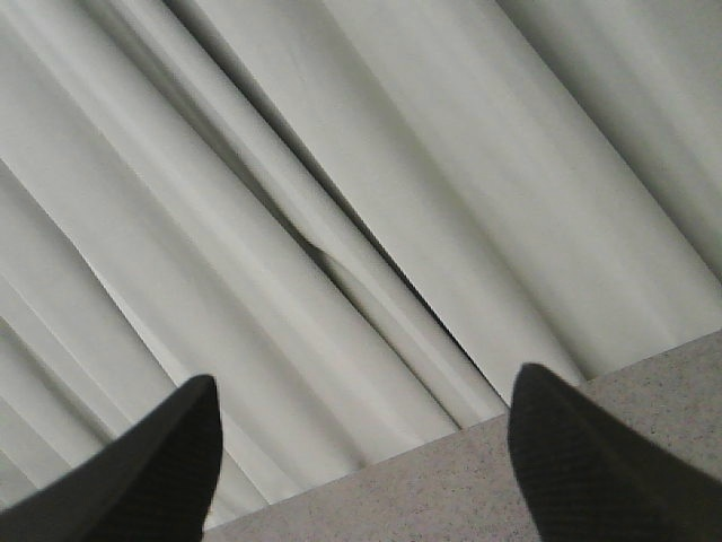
Could you figure out which of point x=551, y=365 and point x=690, y=390 is farther away?
Answer:
Point x=551, y=365.
Could you figure out which of point x=208, y=348 and point x=403, y=119 is farther away?
Answer:
Point x=208, y=348.
Could you figure out which of point x=531, y=338 and point x=33, y=177 is farther away?
Answer:
Point x=33, y=177.
I'd like the distance from the camera to point x=680, y=114. Report lengths in inches.
Answer:
Around 19.8 inches.
How far are point x=690, y=390 and point x=403, y=119 from each other? Report lengths in inches.
Answer:
Around 15.4 inches.
Find the distance between point x=531, y=338 and point x=33, y=177. Report lengths in inches.
Answer:
Around 27.3 inches.
